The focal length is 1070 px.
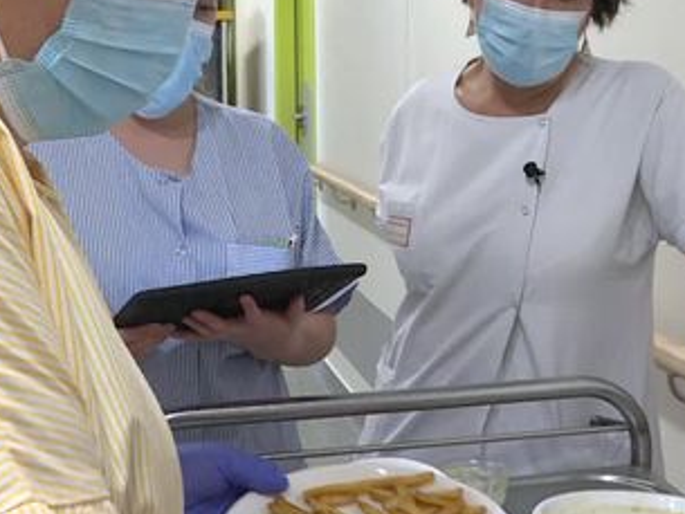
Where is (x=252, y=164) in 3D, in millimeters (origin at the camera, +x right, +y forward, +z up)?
(-145, 1746, 151)

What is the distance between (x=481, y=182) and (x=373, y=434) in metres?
0.46

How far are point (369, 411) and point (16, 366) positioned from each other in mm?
850

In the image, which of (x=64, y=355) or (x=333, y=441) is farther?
(x=333, y=441)

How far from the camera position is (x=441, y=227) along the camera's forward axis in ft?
5.84

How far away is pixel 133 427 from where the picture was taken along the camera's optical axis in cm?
68

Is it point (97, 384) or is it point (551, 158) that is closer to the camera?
point (97, 384)

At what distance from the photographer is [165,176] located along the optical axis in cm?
162

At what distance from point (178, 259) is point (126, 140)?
0.70 feet

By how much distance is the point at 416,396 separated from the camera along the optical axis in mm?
1370

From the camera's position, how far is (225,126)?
175 centimetres

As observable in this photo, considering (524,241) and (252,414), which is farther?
(524,241)

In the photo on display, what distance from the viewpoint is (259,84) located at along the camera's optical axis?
7.19 m

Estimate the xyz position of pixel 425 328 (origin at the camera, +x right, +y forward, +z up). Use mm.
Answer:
(141, 1804, -121)

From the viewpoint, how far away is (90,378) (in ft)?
2.13

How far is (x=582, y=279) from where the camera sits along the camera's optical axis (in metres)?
1.66

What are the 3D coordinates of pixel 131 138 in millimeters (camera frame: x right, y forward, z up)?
(-324, 1661, 184)

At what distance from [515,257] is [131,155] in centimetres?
62

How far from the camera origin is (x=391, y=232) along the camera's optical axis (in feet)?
6.12

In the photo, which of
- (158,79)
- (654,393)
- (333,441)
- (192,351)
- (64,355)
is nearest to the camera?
(64,355)

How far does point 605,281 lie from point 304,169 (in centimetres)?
54

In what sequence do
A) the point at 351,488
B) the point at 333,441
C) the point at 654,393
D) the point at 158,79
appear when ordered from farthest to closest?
the point at 333,441 → the point at 654,393 → the point at 351,488 → the point at 158,79

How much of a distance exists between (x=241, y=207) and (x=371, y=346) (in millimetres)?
2918
